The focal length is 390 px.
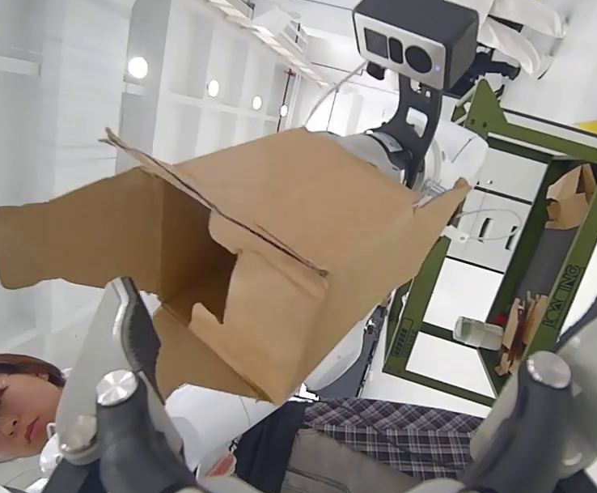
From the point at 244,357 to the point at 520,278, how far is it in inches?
46.44

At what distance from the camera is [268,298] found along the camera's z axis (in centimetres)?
15.2

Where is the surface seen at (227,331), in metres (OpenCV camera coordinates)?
(-0.032, 0.037, 0.172)

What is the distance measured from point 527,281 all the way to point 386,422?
2.248 feet

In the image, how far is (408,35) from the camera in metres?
0.20

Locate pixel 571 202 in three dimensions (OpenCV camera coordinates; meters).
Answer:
(0.640, -0.104, 0.830)

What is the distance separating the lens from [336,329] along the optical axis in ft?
0.53

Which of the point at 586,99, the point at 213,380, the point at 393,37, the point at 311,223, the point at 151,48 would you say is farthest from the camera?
the point at 151,48

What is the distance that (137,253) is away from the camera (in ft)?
0.59

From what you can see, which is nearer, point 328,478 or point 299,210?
point 299,210

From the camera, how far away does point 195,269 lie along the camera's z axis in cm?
20.5

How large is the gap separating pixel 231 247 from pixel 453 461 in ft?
2.08

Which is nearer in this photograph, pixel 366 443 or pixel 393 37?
pixel 393 37

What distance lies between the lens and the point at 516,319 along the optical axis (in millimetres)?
967

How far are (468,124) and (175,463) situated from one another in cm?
82.3

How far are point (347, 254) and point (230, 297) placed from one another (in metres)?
0.05

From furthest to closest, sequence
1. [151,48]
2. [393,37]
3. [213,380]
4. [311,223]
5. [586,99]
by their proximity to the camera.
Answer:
[151,48] > [586,99] > [393,37] > [213,380] > [311,223]

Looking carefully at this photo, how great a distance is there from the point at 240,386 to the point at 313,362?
36 mm

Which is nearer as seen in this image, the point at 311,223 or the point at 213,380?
the point at 311,223

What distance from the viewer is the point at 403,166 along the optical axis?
0.910 ft

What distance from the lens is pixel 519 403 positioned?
0.07 m

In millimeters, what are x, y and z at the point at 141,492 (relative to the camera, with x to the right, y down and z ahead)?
(-26, 40, 63)

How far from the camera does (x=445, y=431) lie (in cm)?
64.0
